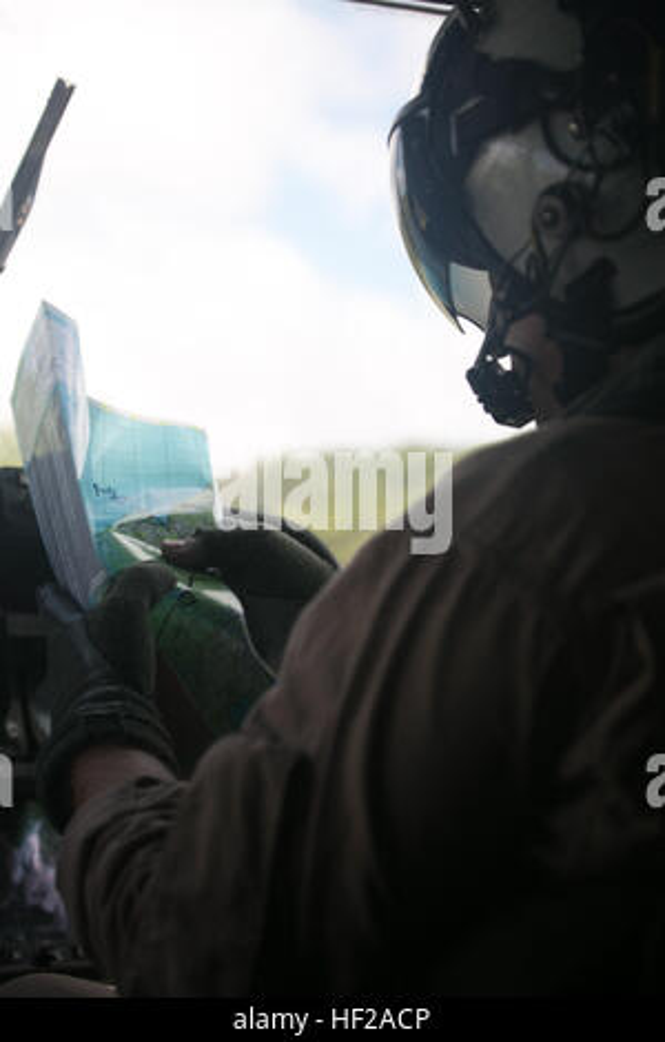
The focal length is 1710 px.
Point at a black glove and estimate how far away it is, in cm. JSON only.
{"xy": [100, 679], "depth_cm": 110.6}
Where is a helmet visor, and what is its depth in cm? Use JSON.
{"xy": [435, 227], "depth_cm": 119.5}
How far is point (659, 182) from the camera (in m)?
1.061
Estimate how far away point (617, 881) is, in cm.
87.3
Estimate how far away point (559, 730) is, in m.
0.874
